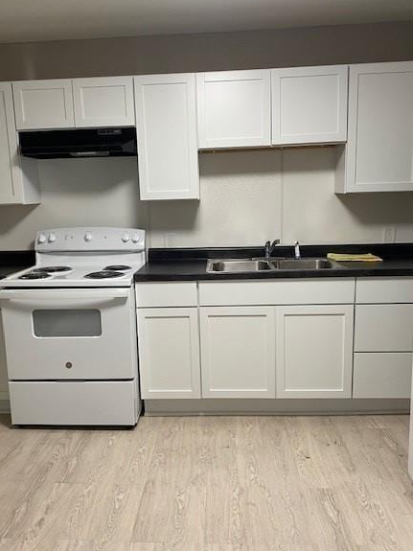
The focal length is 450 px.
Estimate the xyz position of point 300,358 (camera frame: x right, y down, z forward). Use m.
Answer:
(0.55, 0.49, 2.70)

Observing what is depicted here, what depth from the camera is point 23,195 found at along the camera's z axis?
2.89 metres

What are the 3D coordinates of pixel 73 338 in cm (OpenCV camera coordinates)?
(-76, 36, 259)

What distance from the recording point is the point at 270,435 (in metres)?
2.59

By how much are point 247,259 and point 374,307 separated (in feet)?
2.90

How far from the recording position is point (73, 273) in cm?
281

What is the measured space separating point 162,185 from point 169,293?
0.69m

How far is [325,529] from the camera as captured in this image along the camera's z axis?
73.7 inches

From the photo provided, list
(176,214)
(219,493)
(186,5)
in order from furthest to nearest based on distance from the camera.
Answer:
(176,214) > (186,5) > (219,493)

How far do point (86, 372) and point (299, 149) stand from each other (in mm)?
1956

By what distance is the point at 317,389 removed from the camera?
8.93 ft

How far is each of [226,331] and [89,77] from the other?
75.6 inches

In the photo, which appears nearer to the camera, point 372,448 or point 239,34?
point 372,448

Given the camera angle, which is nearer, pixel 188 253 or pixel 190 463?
pixel 190 463

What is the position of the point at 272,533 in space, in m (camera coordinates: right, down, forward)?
(0.27, 1.04, 1.86)

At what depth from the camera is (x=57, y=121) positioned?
2754mm

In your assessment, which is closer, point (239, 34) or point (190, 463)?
point (190, 463)

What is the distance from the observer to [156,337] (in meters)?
2.71

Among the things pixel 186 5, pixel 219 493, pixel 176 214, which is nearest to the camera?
pixel 219 493

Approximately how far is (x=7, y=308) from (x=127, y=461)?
110cm

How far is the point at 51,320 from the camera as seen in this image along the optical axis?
261 centimetres

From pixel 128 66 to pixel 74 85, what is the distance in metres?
0.47

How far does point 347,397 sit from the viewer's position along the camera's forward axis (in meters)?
2.72
